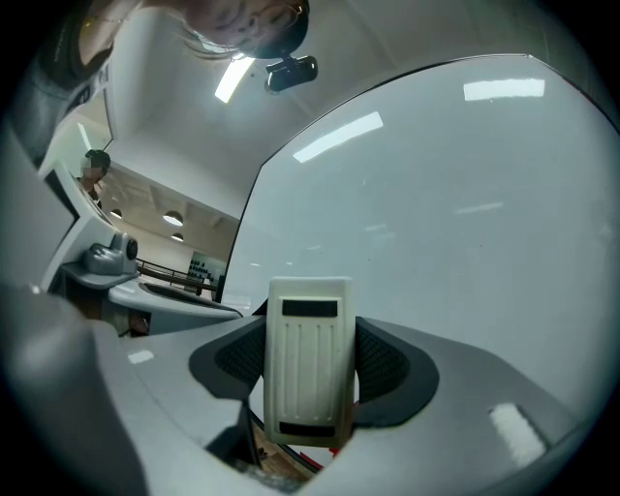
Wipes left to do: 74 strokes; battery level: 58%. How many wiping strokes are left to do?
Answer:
74 strokes
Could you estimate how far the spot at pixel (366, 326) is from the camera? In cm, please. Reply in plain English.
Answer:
The spot at pixel (366, 326) has a depth from the camera of 7.1 cm.
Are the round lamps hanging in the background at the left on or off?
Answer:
The hanging lamps are on.
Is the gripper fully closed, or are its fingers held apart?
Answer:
The gripper is partly open, with its fingers held apart by a pale ribbed object between them.
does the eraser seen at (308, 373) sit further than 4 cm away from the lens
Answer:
yes
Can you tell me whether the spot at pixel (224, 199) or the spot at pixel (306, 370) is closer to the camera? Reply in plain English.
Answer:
Depth-wise, of the spot at pixel (224, 199) and the spot at pixel (306, 370), the nearer is the spot at pixel (306, 370).
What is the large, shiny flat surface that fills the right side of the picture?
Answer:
It looks like a whiteboard.
